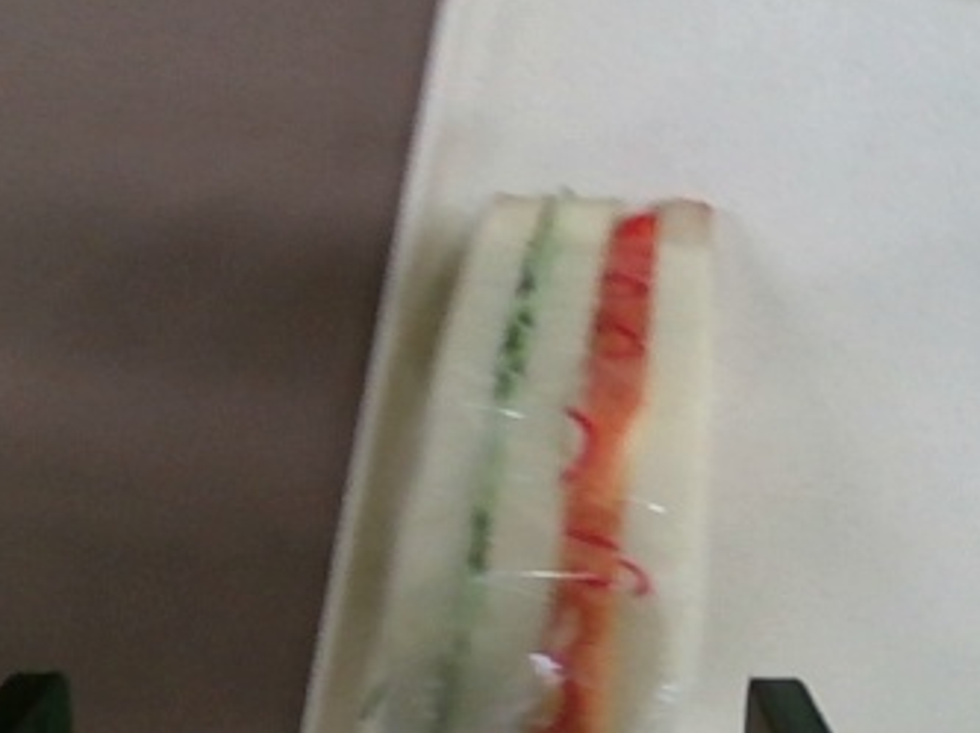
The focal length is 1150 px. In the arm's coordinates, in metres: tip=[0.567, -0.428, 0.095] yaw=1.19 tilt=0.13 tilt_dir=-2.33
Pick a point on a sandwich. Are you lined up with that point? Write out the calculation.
Sandwich: at (540, 593)
Going straight down, the gripper lands at: (439, 644)
Gap right in the picture ≈ 0.016 m
Gap up in the picture ≈ 0.008 m
Picture right, in the arm's axes = (cos(yaw), sin(yaw)) = (cos(1.19), sin(1.19)) = (0.372, 0.928)
Picture up, in the arm's axes = (-sin(yaw), cos(yaw)) = (-0.928, 0.372)
Move = gap right × picture right + gap up × picture up = 0.016 × (0.372, 0.928) + 0.008 × (-0.928, 0.372) = (-0.001, 0.018) m
New position = tip + move = (0.567, -0.428) + (-0.001, 0.018) = (0.566, -0.410) m
Distance to move = √((-0.001)² + 0.018²) = 0.018 m
Lined up (within 0.02 m)? 0.018 < 0.02, so yes
